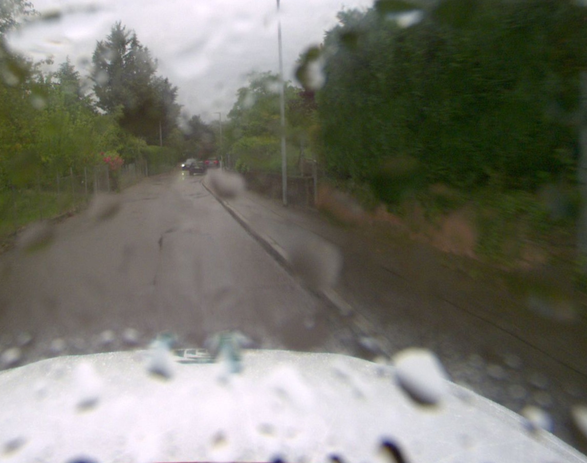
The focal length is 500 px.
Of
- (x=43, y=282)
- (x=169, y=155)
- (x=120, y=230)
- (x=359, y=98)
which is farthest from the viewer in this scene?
(x=169, y=155)

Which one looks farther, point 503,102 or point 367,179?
point 367,179

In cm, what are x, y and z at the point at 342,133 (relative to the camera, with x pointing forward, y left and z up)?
(902, -80, 174)

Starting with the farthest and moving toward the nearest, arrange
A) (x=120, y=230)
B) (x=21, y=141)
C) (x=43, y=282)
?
(x=120, y=230)
(x=21, y=141)
(x=43, y=282)

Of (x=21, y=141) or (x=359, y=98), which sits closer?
(x=359, y=98)

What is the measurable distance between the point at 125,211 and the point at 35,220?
404cm

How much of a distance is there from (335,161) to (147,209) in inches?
315

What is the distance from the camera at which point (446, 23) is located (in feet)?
17.2

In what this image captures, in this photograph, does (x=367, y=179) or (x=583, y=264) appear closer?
(x=583, y=264)

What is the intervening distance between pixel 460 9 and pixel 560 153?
5.36ft

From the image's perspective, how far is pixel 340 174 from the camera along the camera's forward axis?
10201 millimetres

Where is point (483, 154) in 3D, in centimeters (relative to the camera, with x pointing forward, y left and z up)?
(559, -188, 82)

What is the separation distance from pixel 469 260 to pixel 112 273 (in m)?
4.41

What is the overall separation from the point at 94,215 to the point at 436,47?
11114mm

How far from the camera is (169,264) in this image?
7219mm

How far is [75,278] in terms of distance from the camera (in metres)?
6.25

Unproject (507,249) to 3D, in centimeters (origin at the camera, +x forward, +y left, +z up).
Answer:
(557, -204, -14)

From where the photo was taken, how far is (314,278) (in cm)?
627

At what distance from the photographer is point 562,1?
4.57 meters

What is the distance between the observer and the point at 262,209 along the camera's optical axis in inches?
556

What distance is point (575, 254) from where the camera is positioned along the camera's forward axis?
502cm

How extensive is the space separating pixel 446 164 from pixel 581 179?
1632 mm

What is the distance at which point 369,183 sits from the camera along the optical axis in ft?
28.6
